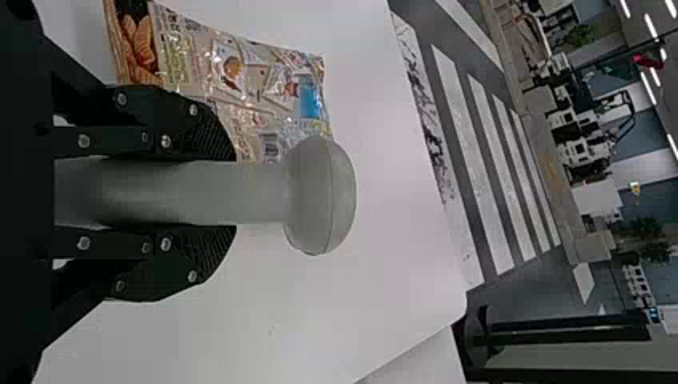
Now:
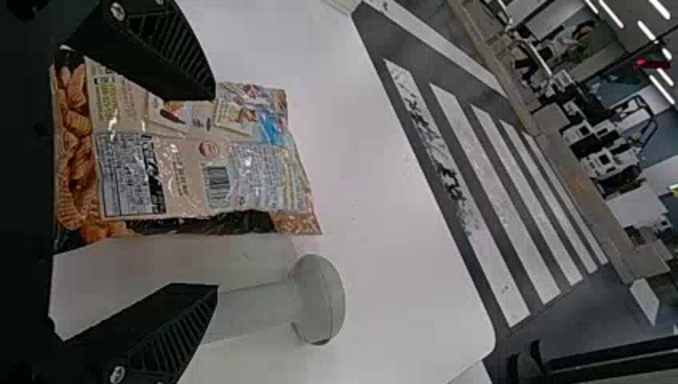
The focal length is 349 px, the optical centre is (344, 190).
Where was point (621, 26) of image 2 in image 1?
[628, 15]
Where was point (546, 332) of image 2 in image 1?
[494, 299]
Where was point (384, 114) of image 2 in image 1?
[399, 85]
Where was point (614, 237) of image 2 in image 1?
[571, 222]
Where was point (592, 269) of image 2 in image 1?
[545, 249]
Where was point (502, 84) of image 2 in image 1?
[501, 56]
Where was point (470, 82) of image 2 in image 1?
[471, 49]
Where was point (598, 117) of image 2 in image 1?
[584, 106]
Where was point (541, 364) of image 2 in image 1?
[485, 326]
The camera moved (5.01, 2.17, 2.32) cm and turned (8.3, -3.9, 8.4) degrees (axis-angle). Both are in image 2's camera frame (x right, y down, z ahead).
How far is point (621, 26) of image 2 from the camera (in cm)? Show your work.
Match in image 1: (628, 15)
Lens distortion: small
With the camera's turn undone = (628, 15) rotated by (-8.3, 3.9, -8.4) degrees = (623, 27)
Shift in x = 623 - 621 = 2 px, too small to triangulate
Depth ≈ 988.2 cm
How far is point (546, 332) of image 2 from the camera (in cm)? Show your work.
Match in image 1: (494, 299)
Lens distortion: small
With the camera's turn undone = (494, 299) rotated by (-8.3, 3.9, -8.4) degrees = (552, 335)
Shift in x = 552 - 546 = 6 px, too small to triangulate
Depth ≈ 246.0 cm
